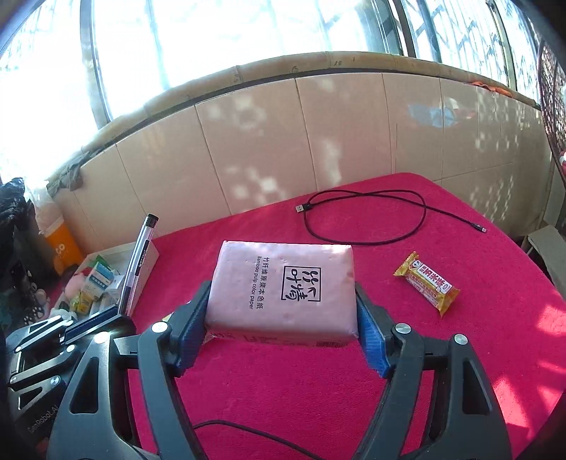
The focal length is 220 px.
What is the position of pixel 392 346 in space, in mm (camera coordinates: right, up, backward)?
(43, -44, -67)

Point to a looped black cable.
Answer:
[368,219]

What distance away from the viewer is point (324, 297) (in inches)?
3.67

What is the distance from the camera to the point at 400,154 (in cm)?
44.6

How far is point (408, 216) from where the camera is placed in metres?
0.32

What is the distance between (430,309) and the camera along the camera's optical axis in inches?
7.35

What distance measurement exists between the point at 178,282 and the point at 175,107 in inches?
13.84

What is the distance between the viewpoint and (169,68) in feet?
1.33

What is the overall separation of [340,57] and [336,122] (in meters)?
0.17

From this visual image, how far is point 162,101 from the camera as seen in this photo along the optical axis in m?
0.35

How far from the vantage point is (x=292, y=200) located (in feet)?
1.52

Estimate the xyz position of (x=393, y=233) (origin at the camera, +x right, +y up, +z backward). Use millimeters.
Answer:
(172, -3, -302)

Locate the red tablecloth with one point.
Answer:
[500,342]

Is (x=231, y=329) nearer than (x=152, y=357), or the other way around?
(x=152, y=357)

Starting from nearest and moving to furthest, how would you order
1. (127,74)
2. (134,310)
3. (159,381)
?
(159,381), (134,310), (127,74)

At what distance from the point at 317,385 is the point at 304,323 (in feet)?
0.42

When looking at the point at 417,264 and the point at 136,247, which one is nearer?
the point at 136,247

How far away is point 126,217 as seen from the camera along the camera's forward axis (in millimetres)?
434

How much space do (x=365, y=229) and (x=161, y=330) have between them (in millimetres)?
318

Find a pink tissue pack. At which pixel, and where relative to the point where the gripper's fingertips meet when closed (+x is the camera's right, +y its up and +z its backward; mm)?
(283, 287), offset (0, 11, 31)

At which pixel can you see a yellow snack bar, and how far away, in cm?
(426, 283), 19.3 cm
